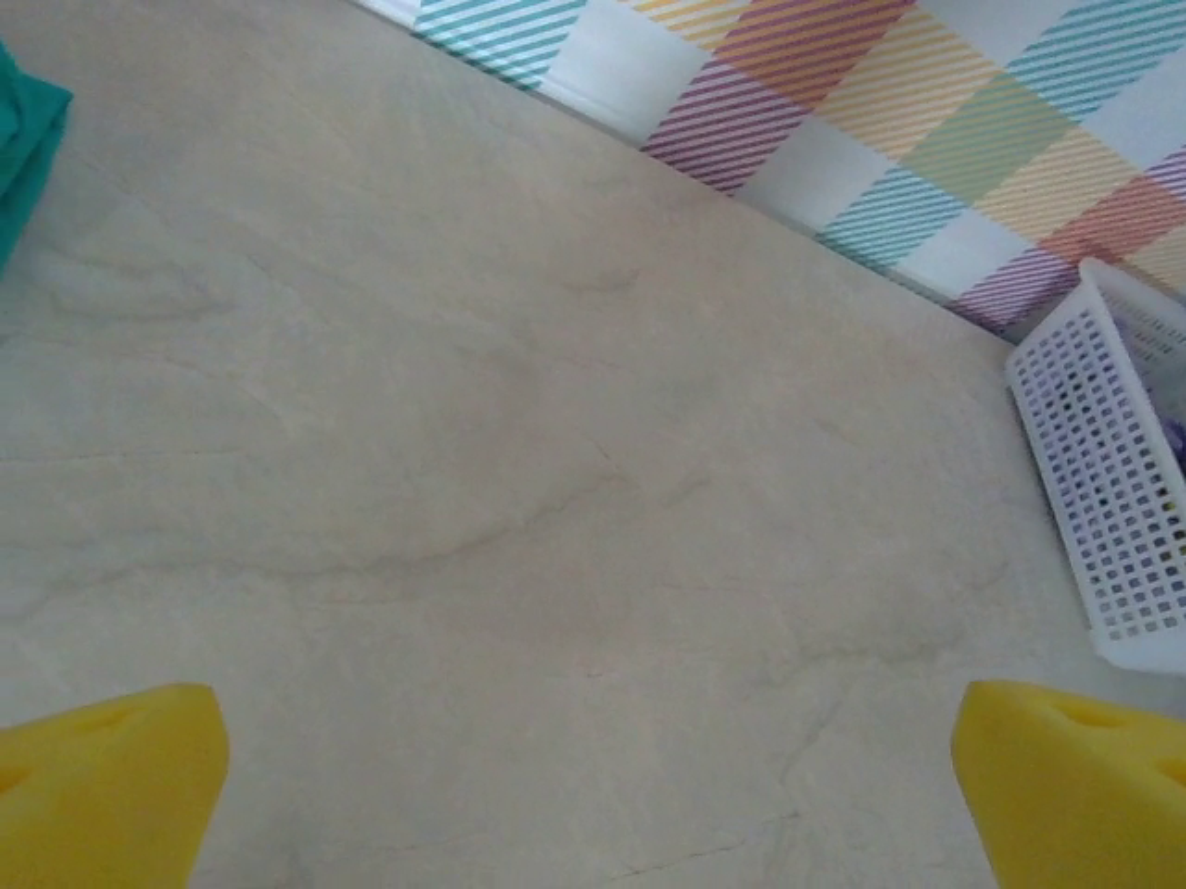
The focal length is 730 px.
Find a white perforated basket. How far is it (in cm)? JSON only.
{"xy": [1094, 369], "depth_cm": 55.1}
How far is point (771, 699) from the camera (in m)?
0.370
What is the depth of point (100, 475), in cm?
26.0
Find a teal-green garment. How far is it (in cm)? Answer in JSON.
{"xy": [34, 102], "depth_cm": 29.2}
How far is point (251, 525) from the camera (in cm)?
27.9
